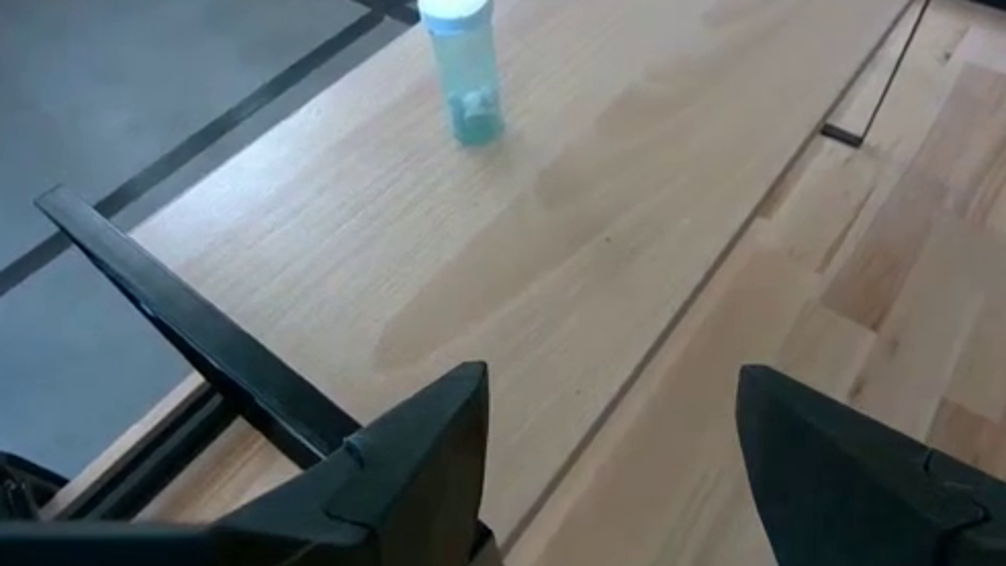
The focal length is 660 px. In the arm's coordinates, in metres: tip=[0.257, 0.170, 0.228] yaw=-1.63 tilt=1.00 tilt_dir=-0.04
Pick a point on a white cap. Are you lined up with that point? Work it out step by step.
White cap: at (452, 3)
Spot straight below the gripper: (614, 554)
Offset right in the picture ≈ -0.050 m
Offset up in the picture ≈ 0.173 m
Picture right, in the arm's axes = (cos(yaw), sin(yaw)) = (cos(-1.63), sin(-1.63)) = (-0.059, -0.998)
Picture up, in the arm's axes = (-sin(yaw), cos(yaw)) = (0.998, -0.059)
Move = offset right × picture right + offset up × picture up = -0.050 × (-0.059, -0.998) + 0.173 × (0.998, -0.059) = (0.176, 0.040) m
Target = tip + move = (0.257, 0.170) + (0.176, 0.040) = (0.433, 0.210) m
Length of the move = √(0.176² + 0.040²) = 0.180 m
Lined up (within 0.02 m)? 0.180 ≥ 0.02, so no
